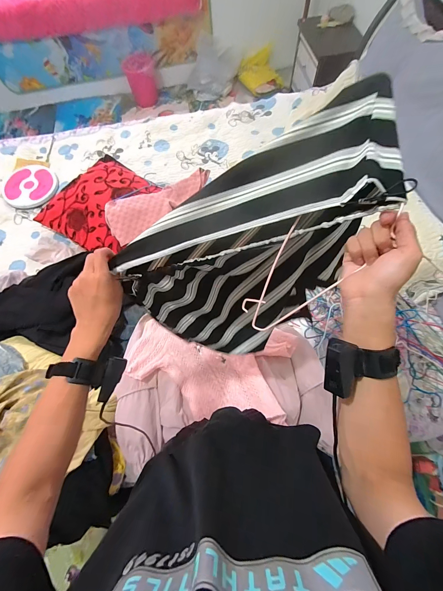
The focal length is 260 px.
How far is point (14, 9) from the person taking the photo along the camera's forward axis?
1602 mm

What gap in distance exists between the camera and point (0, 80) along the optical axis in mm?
1909

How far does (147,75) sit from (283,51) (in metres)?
1.065

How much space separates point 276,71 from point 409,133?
60.68 inches

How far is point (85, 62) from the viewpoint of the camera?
1904 mm

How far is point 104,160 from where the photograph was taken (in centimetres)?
121.6

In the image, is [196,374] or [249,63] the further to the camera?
[249,63]

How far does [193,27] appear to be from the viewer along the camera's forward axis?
1.882m

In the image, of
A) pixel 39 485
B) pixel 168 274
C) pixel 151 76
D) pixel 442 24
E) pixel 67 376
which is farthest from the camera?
pixel 151 76

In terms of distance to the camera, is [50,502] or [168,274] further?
[168,274]

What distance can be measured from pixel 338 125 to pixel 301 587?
0.477 m

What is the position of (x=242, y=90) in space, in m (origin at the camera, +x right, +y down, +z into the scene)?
(0.169, -1.656, 2.119)

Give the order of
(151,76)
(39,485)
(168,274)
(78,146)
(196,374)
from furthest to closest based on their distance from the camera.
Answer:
(151,76) → (78,146) → (196,374) → (168,274) → (39,485)

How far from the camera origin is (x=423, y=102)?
3.509 feet

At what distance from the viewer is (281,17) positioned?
1.922 m

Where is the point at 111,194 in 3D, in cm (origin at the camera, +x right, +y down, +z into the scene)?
(-44.4, -40.7, 106.5)

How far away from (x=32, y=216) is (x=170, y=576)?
4.685ft

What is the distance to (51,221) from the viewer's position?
1.108 meters

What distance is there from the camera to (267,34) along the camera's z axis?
2011mm

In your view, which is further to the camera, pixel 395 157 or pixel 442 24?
pixel 442 24

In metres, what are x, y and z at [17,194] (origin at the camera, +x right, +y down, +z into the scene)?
(-0.964, -0.478, 1.241)

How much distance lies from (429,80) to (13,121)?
2647 millimetres

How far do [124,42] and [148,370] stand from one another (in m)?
2.342
